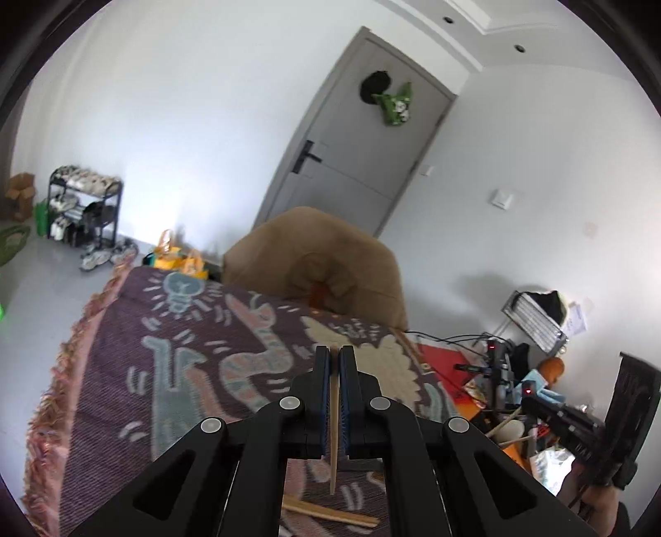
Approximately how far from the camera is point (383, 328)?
0.633m

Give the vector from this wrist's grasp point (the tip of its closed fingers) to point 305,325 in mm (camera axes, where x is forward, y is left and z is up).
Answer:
(358, 51, -39)

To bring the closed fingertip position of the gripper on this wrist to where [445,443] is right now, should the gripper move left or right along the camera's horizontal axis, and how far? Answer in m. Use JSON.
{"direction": "right", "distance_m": 0.033}

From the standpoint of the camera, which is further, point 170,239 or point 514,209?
point 170,239

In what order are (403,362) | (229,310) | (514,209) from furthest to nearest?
(514,209) > (403,362) > (229,310)

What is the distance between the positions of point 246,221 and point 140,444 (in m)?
1.525

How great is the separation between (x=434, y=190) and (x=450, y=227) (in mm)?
321

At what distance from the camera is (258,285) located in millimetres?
665

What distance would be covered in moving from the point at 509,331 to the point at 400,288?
50.5 centimetres

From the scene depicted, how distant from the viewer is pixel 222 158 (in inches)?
49.75

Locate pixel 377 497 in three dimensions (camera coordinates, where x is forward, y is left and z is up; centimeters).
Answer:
(23.5, -5.7, -26.4)

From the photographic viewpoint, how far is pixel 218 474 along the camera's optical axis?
4.9cm

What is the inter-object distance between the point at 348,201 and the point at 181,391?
1.566m

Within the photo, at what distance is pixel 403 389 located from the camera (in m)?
0.450

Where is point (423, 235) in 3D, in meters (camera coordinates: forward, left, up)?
(1.393, -0.526, 0.299)

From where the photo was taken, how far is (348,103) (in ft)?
4.088

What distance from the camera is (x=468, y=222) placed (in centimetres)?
110.8

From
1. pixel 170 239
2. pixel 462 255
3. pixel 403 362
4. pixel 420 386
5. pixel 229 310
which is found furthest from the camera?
pixel 170 239

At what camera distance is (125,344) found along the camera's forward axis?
0.243m

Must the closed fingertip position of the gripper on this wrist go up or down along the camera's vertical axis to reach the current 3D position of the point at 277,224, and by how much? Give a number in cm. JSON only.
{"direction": "up", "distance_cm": 20.7}

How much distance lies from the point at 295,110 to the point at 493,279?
137.0 cm

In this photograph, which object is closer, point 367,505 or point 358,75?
point 367,505

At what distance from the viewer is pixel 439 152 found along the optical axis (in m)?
1.403

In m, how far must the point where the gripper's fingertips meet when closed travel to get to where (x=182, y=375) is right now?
0.242

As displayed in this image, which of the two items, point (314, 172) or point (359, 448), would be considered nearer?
point (359, 448)

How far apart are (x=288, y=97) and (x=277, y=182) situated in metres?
0.544

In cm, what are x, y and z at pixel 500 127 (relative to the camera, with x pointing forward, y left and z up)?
(96.3, -92.5, 88.3)
